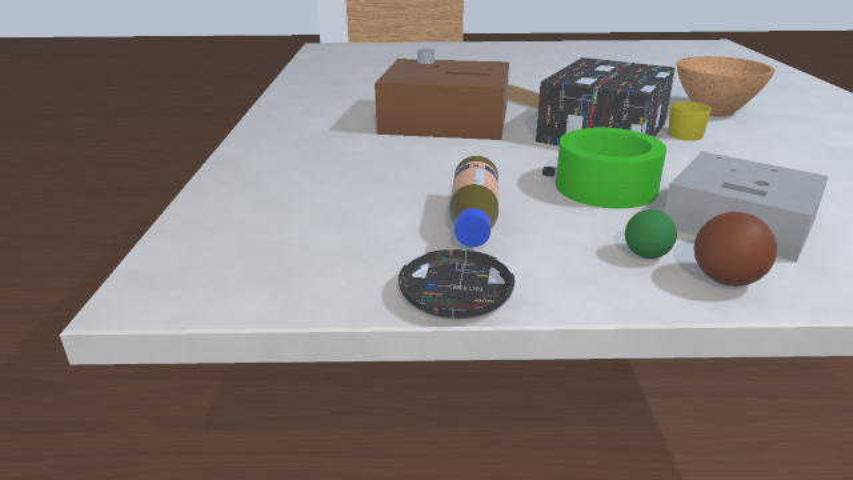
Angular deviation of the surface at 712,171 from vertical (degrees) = 90
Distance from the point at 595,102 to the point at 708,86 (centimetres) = 21
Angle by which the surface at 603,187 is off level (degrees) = 90
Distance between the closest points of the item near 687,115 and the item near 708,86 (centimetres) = 5
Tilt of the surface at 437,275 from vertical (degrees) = 90
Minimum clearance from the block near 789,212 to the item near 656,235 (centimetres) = 4
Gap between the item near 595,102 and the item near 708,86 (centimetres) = 4
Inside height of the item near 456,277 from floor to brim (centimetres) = 1
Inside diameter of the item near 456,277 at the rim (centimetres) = 8
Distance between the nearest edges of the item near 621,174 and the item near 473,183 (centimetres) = 7
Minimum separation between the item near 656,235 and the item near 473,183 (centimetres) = 11
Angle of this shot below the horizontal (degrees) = 28
